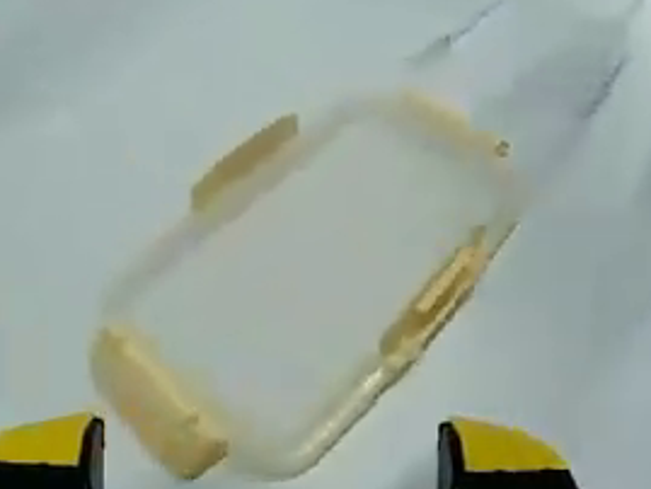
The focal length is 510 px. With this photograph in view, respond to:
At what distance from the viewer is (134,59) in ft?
1.03

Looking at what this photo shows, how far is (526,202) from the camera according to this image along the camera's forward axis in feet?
0.74

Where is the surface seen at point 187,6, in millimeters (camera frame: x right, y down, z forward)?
(-106, -185, 358)

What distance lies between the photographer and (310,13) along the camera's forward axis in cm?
33.8

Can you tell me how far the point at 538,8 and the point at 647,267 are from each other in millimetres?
237

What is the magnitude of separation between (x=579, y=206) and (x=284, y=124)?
0.14m

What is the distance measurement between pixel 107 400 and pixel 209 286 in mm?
62

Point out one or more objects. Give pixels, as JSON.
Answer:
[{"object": "clear plastic food container", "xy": [318, 291]}]

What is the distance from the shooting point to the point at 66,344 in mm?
187

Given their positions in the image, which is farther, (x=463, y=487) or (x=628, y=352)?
(x=628, y=352)

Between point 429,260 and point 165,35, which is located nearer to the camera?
point 429,260

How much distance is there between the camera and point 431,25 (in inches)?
12.76

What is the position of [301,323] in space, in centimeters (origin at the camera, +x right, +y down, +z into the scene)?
(-0.9, 3.0, 19.3)

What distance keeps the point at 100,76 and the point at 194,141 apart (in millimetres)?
108

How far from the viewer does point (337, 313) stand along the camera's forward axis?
0.20 metres

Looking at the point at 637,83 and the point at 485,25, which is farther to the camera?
the point at 485,25

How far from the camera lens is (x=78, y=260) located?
213mm

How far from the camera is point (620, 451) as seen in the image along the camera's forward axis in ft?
0.51
